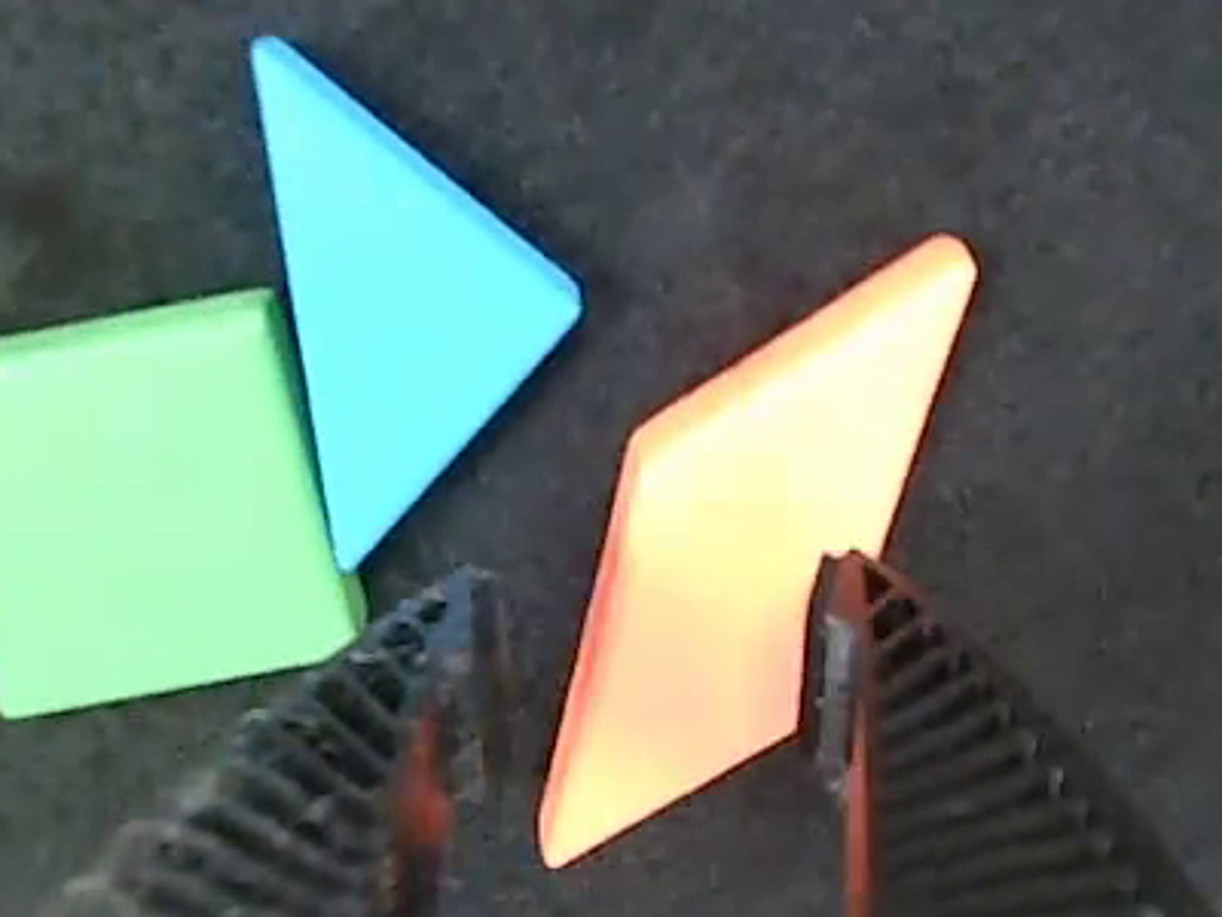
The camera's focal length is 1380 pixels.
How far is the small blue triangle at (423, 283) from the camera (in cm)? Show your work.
True span ≈ 2.2 cm
Opposite edges: (295, 305), (548, 262)
Span in the image = sqrt((548 - 295)^2 + (305 - 262)^2) = 257 px
Distance from the camera = focal length * true span / span in the image = 1380 * 2.2 / 257 = 11.8 cm
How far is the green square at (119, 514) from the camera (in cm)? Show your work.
True span ≈ 3.6 cm
Opposite edges: (81, 324), (155, 693)
Span in the image = sqrt((155 - 81)^2 + (693 - 324)^2) = 376 px
Distance from the camera = focal length * true span / span in the image = 1380 * 3.6 / 376 = 13.2 cm
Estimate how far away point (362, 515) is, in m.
0.127
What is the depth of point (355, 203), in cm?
11.6
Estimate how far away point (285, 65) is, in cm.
11.2
